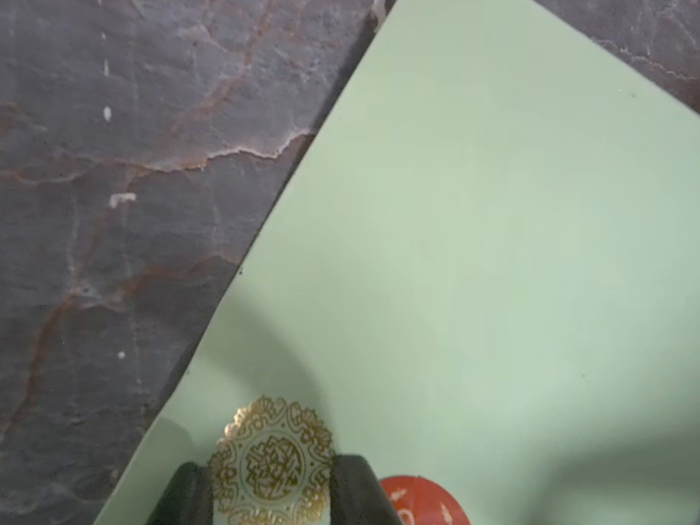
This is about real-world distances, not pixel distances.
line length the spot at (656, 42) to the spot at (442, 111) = 103 millimeters
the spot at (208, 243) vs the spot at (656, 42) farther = The spot at (656, 42)
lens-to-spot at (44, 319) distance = 78 millimeters
